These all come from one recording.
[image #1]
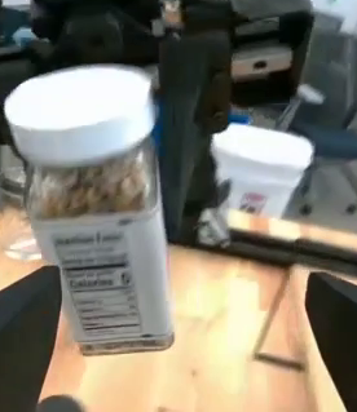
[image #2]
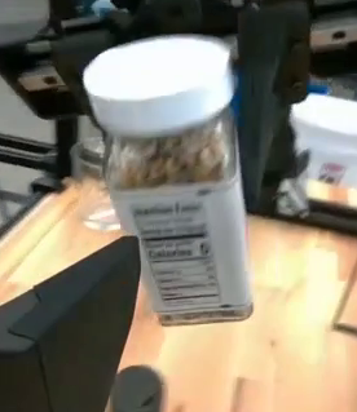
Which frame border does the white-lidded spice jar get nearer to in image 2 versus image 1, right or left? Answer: right
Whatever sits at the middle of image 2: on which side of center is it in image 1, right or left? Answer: left
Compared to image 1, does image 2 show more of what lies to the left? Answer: yes
